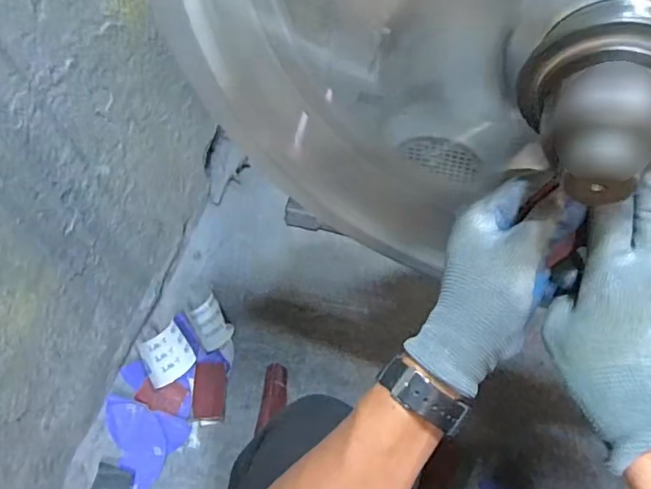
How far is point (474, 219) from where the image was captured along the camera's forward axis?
34.3 centimetres

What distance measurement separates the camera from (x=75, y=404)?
77.4 cm

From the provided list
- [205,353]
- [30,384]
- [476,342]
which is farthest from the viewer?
[205,353]

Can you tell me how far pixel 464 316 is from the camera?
327mm

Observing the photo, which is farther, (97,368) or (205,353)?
(205,353)

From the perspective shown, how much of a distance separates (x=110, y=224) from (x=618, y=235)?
2.190ft

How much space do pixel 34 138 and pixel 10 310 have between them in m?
0.204

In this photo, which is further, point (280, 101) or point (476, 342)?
point (280, 101)

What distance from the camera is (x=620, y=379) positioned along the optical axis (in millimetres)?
295

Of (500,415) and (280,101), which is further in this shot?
(500,415)

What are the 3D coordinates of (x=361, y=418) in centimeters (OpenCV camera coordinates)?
(2.4, 11.4, 33.7)

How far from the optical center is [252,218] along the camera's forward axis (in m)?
1.026

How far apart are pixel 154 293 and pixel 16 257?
328 mm

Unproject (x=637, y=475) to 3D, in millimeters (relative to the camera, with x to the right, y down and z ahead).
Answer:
(174, 129, 288)

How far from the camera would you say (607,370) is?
11.82 inches

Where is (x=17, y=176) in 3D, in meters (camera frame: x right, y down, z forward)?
(-0.340, -0.075, 0.568)

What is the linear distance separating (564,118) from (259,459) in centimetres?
35.1

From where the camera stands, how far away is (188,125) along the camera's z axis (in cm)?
89.6

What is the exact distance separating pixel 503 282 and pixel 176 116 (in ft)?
2.236

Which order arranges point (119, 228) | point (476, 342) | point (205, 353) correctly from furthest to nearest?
point (205, 353)
point (119, 228)
point (476, 342)

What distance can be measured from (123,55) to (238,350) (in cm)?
49.9

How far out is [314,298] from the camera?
3.125 feet

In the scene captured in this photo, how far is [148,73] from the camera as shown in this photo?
0.751 metres
